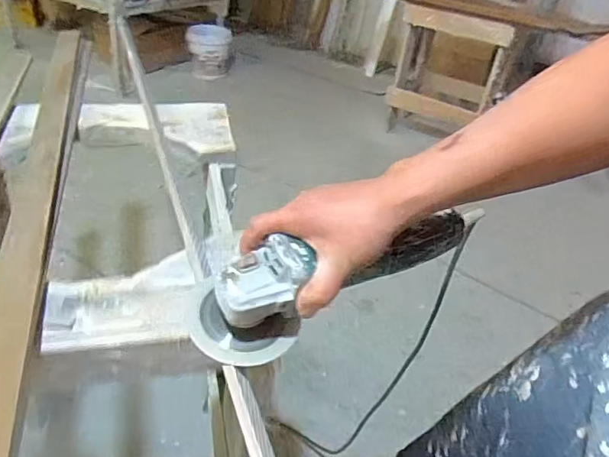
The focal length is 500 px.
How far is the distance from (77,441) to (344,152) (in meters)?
1.732

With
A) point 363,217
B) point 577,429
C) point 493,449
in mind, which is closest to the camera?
point 363,217

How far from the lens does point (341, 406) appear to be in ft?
4.148

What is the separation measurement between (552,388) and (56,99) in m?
0.805

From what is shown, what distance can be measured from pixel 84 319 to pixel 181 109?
48.3cm

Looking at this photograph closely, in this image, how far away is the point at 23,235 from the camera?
21.54 inches

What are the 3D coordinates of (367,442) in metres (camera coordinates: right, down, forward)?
(0.151, 0.518, 1.207)

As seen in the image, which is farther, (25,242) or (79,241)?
(79,241)

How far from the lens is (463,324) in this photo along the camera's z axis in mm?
1633

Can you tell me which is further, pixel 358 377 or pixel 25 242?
pixel 358 377

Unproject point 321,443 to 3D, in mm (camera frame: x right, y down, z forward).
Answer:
(40, 512, 1187)

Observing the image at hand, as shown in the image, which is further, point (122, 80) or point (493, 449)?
point (122, 80)

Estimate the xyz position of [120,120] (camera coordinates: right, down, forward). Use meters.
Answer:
(-0.308, -0.181, 0.823)

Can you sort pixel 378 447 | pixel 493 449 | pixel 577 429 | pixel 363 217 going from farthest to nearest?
1. pixel 378 447
2. pixel 493 449
3. pixel 577 429
4. pixel 363 217

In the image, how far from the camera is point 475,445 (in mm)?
636

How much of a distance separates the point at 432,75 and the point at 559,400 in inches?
98.79

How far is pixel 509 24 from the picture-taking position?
2.227 m

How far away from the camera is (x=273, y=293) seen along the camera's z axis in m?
0.422

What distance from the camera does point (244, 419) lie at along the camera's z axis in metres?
0.405

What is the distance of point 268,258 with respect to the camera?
0.433m

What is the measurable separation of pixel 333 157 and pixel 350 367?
1271 millimetres

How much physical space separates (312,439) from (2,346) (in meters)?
0.895

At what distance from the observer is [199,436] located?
1133mm
